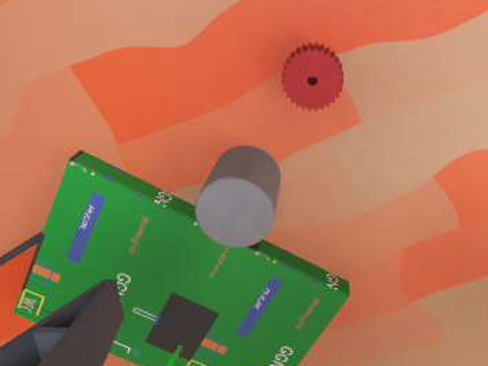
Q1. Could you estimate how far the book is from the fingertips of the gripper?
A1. Looks like 28.1 centimetres.

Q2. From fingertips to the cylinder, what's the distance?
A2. Estimated at 18.5 centimetres.

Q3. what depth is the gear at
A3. Its depth is about 30.9 centimetres.

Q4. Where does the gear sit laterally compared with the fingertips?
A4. Close to 0.4 centimetres left.

